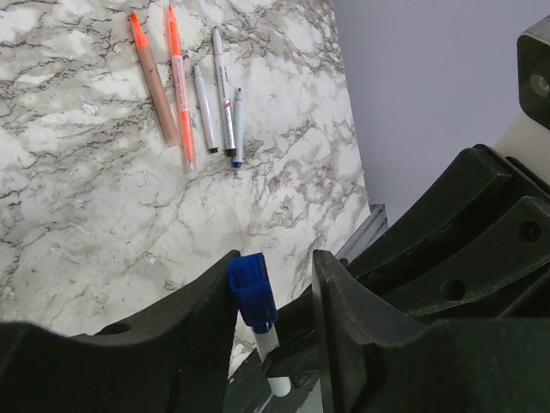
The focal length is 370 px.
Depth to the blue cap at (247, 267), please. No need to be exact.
5 inches
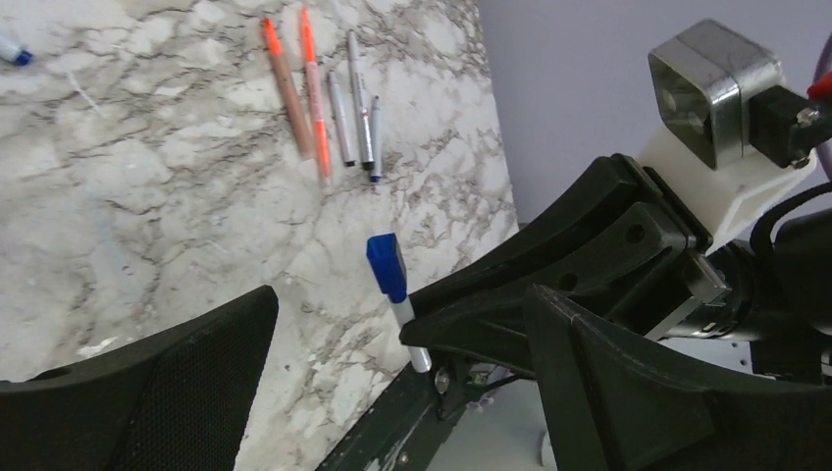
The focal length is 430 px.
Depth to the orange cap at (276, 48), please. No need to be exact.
12 inches
